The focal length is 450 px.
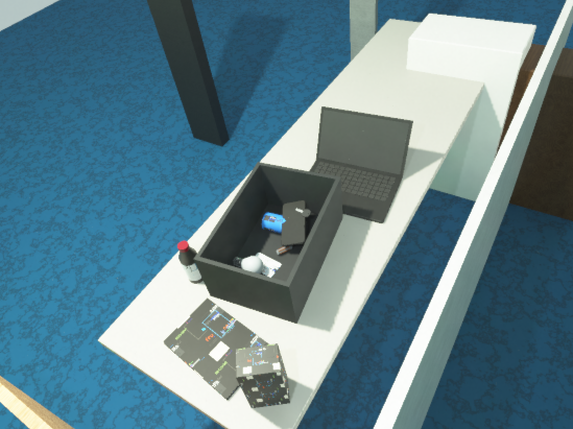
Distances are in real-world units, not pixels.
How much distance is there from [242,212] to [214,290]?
0.238 meters

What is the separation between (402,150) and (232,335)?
30.06 inches

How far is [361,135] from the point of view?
4.749 ft

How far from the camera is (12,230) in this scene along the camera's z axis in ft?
8.095

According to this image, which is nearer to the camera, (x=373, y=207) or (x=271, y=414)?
(x=271, y=414)

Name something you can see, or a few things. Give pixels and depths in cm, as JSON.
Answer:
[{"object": "bulb", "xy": [249, 264], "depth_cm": 122.2}, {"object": "bottle", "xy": [188, 262], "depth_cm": 119.7}, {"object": "laptop", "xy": [363, 159], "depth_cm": 147.3}, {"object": "box", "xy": [262, 376], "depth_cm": 89.8}]

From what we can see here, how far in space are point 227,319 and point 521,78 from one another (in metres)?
1.435

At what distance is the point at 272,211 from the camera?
142.1cm

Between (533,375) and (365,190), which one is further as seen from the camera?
(533,375)

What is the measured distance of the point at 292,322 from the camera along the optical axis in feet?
3.760

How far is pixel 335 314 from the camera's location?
115.0cm

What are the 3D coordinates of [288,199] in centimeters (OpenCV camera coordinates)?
(0.7, -4.6, 139.2)

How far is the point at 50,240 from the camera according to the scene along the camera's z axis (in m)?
2.373

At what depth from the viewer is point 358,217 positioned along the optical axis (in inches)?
53.49

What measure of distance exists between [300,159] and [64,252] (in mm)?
1458

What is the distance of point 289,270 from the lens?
1.257 metres

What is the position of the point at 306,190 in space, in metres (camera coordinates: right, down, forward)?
(0.059, -0.071, 1.327)

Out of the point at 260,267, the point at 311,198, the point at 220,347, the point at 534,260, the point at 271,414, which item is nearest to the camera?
the point at 271,414
